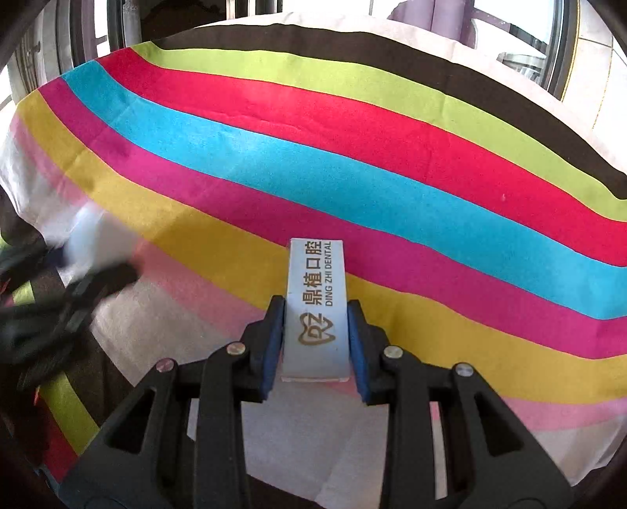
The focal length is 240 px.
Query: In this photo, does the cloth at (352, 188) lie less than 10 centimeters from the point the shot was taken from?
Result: No.
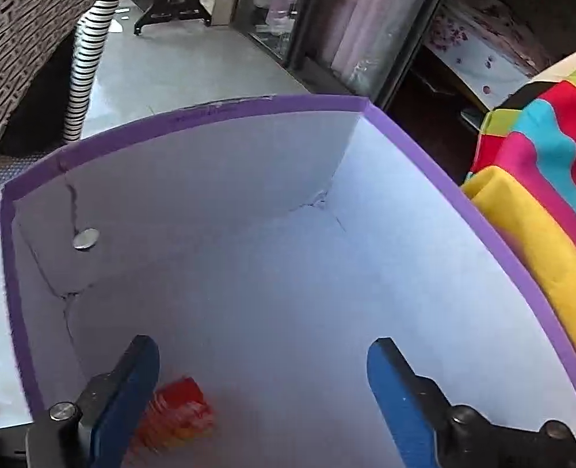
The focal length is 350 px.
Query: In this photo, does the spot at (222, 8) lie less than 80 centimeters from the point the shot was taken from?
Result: No.
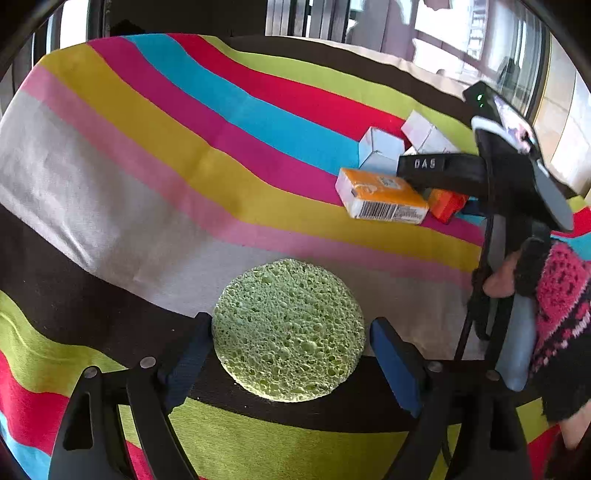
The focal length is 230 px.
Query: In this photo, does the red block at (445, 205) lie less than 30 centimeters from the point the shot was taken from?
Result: Yes.
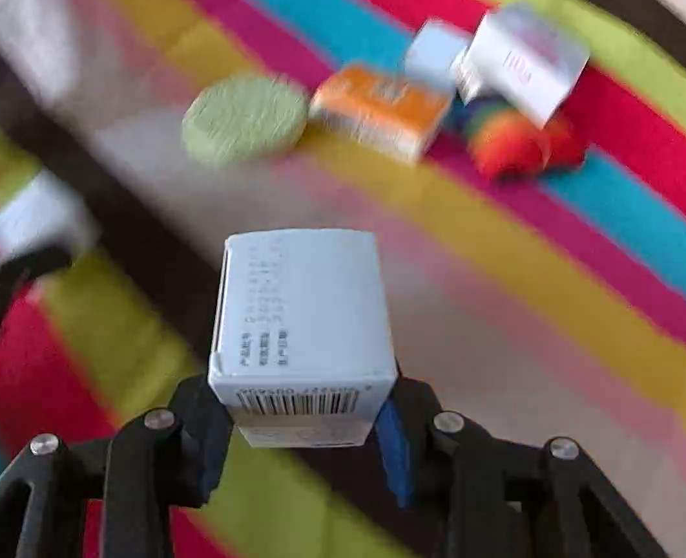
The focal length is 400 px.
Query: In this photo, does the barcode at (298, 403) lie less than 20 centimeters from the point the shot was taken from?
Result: Yes.
